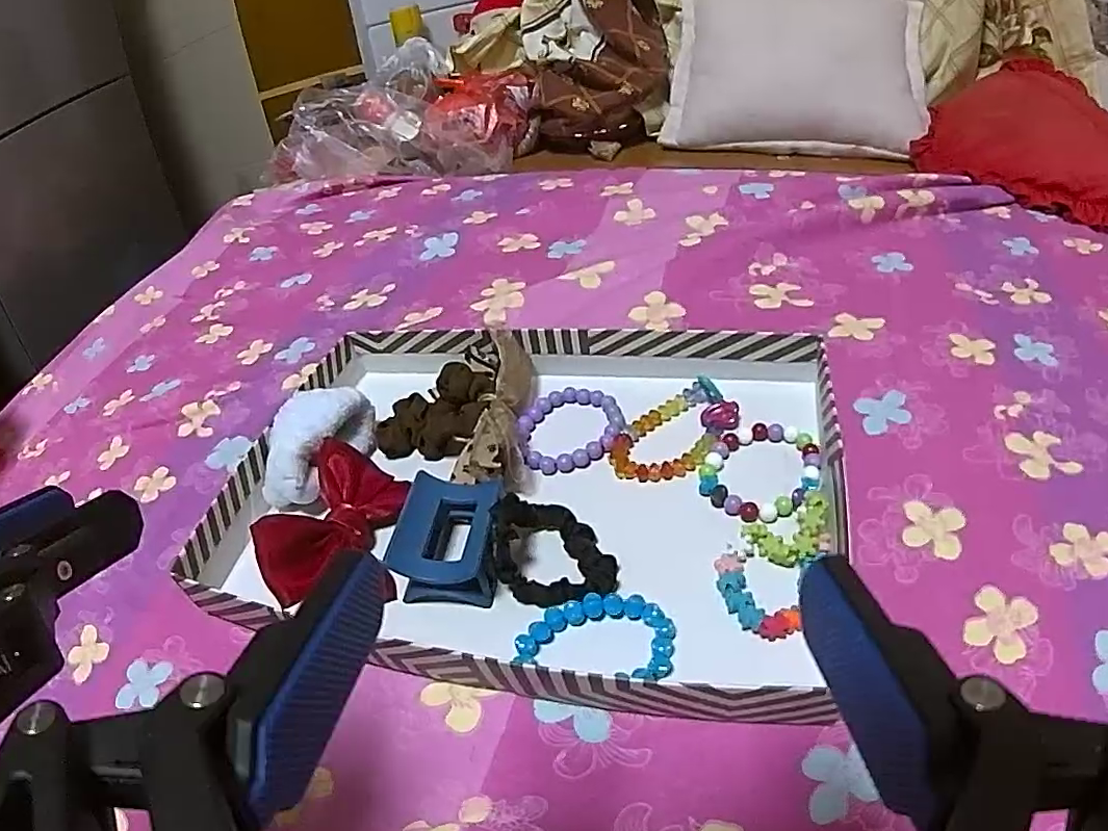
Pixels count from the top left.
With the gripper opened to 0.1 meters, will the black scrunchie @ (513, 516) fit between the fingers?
yes
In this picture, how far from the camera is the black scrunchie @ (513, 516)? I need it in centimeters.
It's roughly 30.7 centimeters from the lens.
